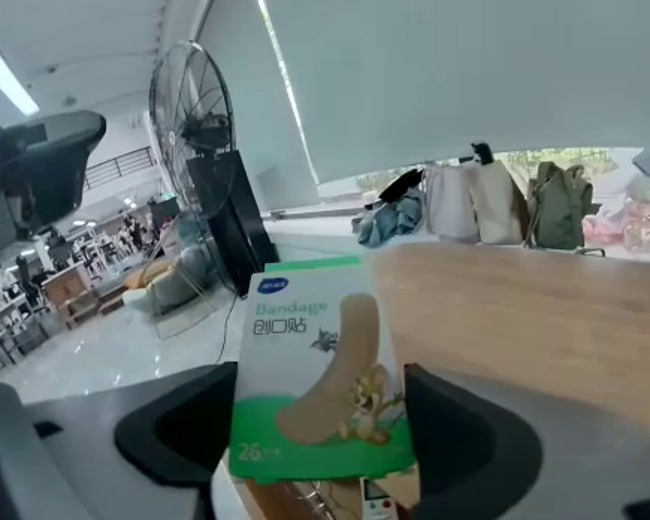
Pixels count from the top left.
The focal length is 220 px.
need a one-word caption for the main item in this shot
Bandages
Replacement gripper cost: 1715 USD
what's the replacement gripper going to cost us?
The replacement gripper costs 1715 USD.
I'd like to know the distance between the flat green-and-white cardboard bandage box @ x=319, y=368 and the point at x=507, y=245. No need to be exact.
0.7 m
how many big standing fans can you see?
There is one standing fan.
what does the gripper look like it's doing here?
It seems to be holding a flat box between its two black fingers, probably to pick it up or place it.
